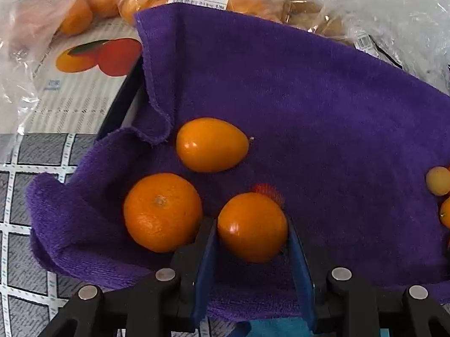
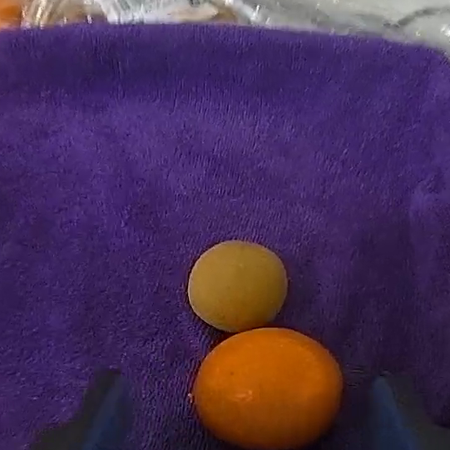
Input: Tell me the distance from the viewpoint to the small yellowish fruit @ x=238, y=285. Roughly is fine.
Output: 138 millimeters.
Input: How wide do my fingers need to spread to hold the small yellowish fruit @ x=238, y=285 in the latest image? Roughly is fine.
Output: 27 millimeters.
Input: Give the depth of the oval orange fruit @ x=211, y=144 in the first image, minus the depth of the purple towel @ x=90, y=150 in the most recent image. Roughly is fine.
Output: -62 millimeters.
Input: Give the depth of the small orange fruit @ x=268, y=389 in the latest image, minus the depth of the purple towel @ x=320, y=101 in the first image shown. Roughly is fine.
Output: -96 millimeters.
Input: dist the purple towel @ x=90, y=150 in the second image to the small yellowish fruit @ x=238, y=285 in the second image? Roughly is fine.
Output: 100 millimeters.
